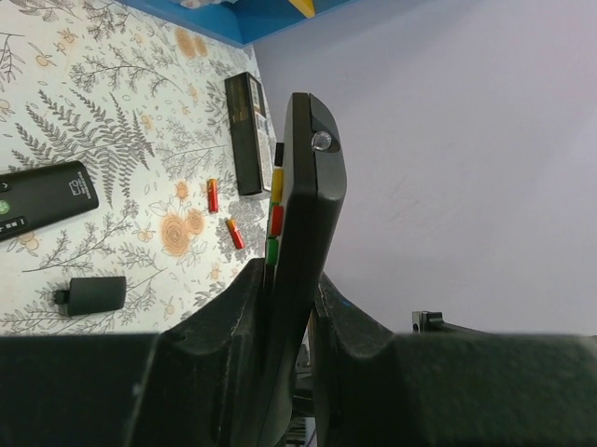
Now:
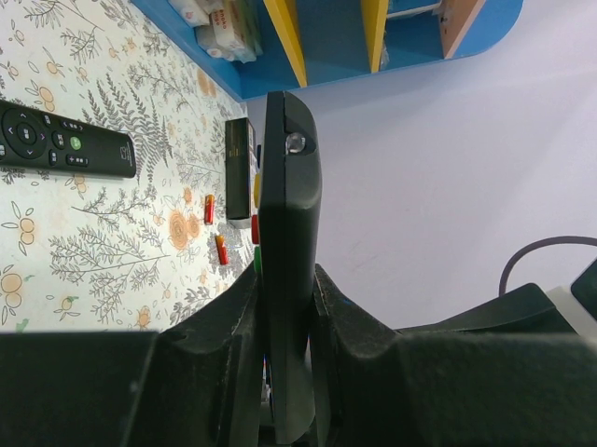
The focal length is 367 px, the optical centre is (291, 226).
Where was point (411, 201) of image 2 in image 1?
[457, 134]
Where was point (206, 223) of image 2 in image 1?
[211, 212]
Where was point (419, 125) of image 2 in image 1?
[463, 36]
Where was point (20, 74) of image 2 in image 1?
out of view
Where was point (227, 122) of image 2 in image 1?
[226, 81]
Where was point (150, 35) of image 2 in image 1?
[96, 13]
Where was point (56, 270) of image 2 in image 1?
hidden
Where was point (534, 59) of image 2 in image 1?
out of view
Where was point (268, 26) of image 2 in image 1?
out of view
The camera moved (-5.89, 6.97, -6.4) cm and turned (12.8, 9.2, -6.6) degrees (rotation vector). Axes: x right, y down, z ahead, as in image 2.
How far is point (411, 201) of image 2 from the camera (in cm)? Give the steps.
In image 1: (457, 134)
Lens distortion: small
With the camera's turn undone = (457, 134) rotated by (-12.8, -9.2, 6.6) degrees = (391, 235)
Disparity in y = 235 - 201 = 34 px
Pixels from centre = 235 - 226 = 9 px
Depth = (focal length * move down - pixels from centre * move ahead) / disparity = (367 * 6.97 - 9 * (-6.4)) / 34 = (2557.99 - (-57.6)) / 34 = 2615.59 / 34 = 76.9 cm
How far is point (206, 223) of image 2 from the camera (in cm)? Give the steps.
In image 1: (211, 212)
Lens distortion: small
With the camera's turn undone = (211, 212) rotated by (-12.8, -9.2, 6.6) degrees = (142, 283)
Disparity in x = 142 - 206 = -64 px
Pixels from centre = 142 - 291 = -149 px
Depth = (focal length * move right - pixels from centre * move ahead) / disparity = (367 * (-5.89) - (-149) * (-6.4)) / (-64) = (-2161.63 - 953.6) / (-64) = -3115.23 / (-64) = 48.7 cm
